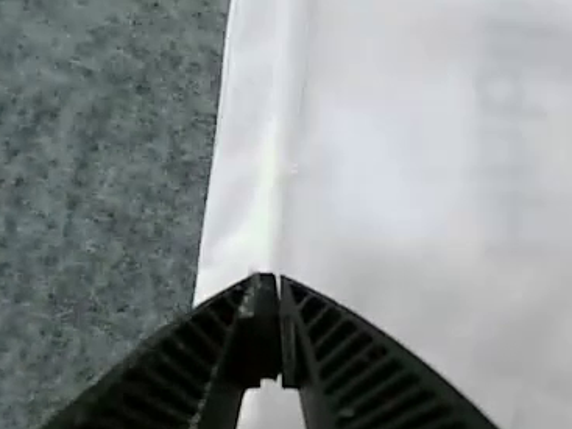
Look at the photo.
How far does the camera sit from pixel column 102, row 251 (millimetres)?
165 millimeters

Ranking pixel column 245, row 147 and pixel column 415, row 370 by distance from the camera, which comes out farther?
Pixel column 245, row 147

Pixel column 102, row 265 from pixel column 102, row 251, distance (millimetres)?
3 millimeters

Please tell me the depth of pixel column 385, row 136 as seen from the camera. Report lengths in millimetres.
172 millimeters

